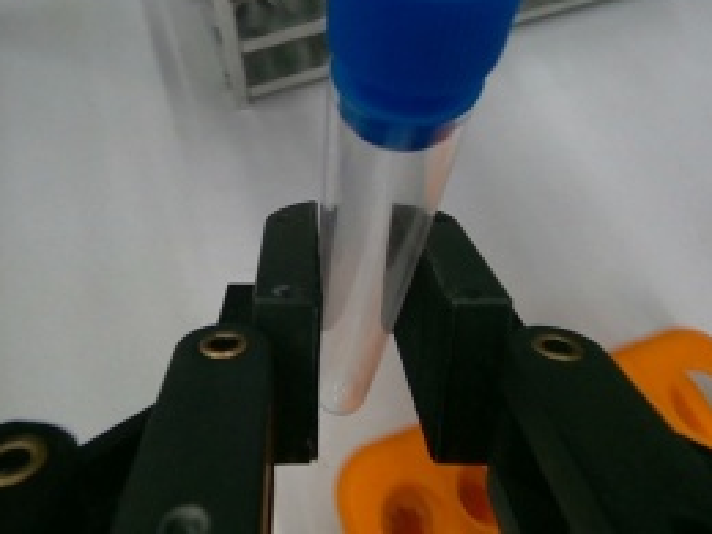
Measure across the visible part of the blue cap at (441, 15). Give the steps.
Actual span: about 1.3 cm
Edges: (329, 15), (513, 15)
Apparent span = 513 - 329 = 184 px
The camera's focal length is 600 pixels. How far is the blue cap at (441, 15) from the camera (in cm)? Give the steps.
Distance from the camera = focal length * actual span / apparent span = 600 * 1.3 / 184 = 4.2 cm
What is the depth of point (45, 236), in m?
0.259
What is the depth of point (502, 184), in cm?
26.1
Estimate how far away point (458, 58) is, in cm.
4.2
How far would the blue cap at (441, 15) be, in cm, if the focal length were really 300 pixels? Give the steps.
Distance from the camera = focal length * actual span / apparent span = 300 * 1.3 / 184 = 2.1 cm
